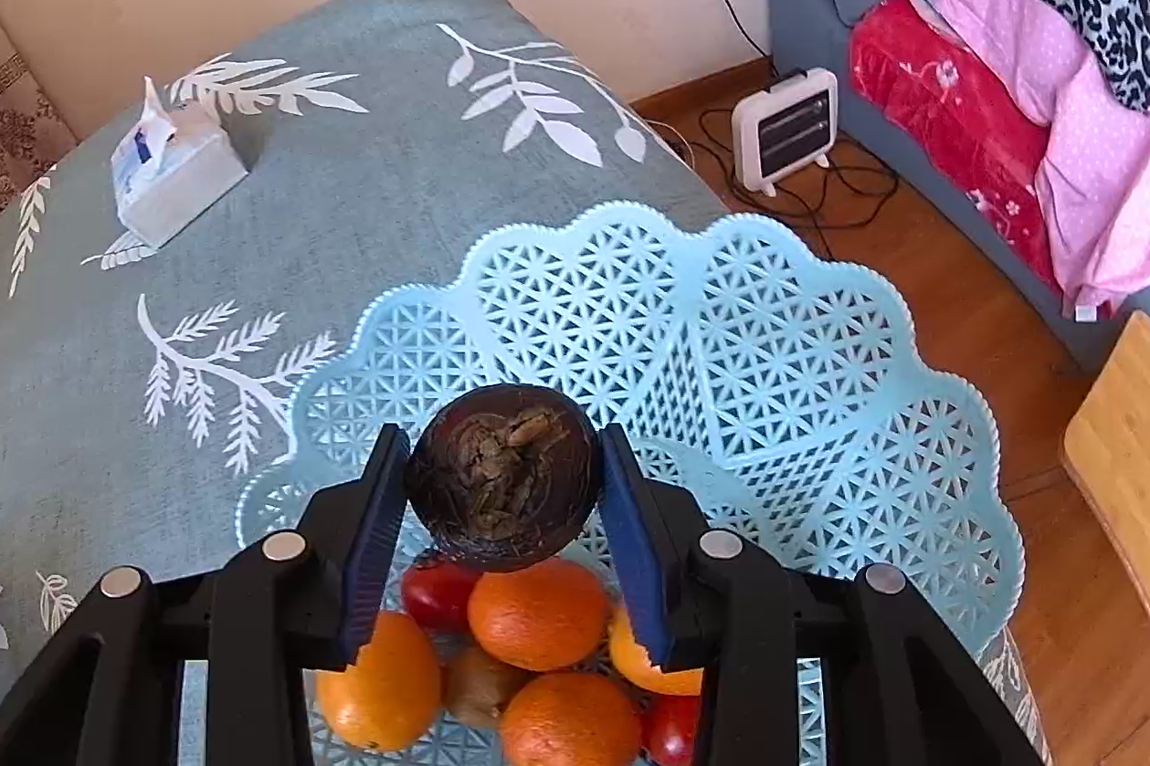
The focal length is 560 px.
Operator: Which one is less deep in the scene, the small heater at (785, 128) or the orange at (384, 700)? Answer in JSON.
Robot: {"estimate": "orange"}
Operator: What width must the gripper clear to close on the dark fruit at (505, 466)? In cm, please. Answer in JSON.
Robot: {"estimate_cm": 4.0}
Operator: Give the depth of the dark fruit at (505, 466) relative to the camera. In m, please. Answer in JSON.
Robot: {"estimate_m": 0.106}
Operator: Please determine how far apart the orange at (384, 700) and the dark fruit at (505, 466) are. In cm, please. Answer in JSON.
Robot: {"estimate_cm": 8.0}
